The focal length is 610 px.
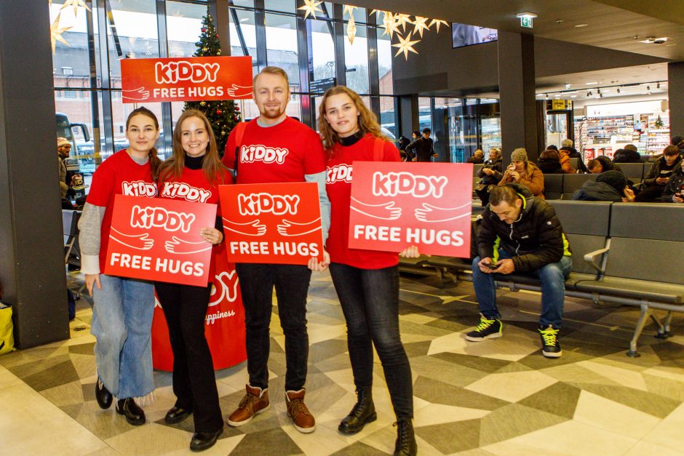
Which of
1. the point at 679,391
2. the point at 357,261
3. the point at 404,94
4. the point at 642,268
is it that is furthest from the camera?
the point at 404,94

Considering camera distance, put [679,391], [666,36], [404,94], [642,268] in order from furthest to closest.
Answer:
1. [404,94]
2. [666,36]
3. [642,268]
4. [679,391]

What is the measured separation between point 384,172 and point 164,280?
1115 millimetres

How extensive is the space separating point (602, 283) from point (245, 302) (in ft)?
8.58

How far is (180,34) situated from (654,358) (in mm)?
12923

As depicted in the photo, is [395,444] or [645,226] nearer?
[395,444]

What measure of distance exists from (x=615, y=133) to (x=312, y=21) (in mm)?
14845

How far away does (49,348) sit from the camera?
456 centimetres

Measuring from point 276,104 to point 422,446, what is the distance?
169 centimetres

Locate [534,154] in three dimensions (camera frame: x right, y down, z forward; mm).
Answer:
(3568, -1363, 11242)

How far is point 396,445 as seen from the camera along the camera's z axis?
8.67 feet

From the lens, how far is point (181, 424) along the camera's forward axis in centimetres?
313

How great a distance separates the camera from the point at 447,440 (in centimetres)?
281

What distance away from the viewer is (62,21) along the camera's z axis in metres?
12.4

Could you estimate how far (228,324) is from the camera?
3.82 meters

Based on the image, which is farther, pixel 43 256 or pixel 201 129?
pixel 43 256

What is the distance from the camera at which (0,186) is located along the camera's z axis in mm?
4566

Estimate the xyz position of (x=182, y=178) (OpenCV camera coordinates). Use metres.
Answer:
(-0.76, -0.24, 2.88)

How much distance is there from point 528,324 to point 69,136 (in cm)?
1102

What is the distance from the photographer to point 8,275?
4.60 m

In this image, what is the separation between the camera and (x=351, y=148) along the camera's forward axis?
2.71m

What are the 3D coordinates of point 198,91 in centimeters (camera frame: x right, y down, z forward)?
(-104, -99, 437)
